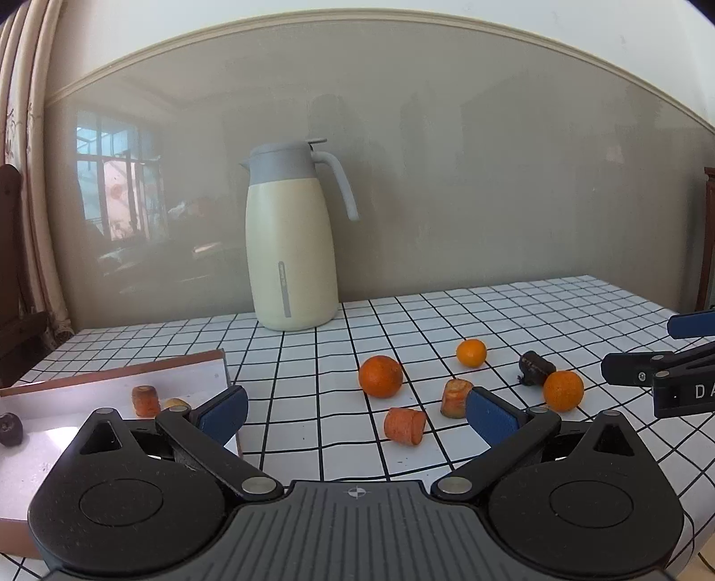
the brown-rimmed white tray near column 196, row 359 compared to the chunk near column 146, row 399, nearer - The chunk.
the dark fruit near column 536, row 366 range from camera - 10.9 inches.
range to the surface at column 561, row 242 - 24.4 inches.
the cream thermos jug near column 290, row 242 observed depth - 17.1 inches.
